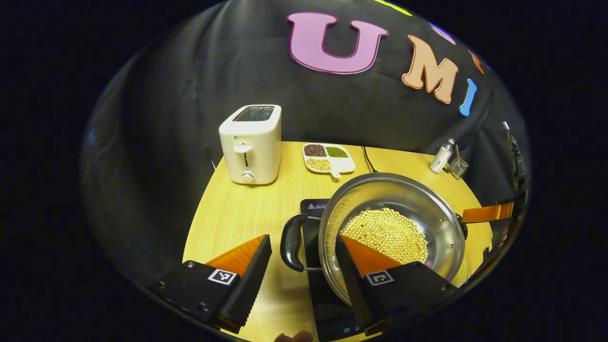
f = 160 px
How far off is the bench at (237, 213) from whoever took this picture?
Approx. 11.1 in

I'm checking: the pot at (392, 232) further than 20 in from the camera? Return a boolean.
False

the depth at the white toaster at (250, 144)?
Approx. 10.9 in

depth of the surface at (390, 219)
Approx. 8.8 in

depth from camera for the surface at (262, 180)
Approx. 13.6 in

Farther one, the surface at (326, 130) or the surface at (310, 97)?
The surface at (326, 130)

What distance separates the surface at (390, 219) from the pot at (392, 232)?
Approx. 1.2 in

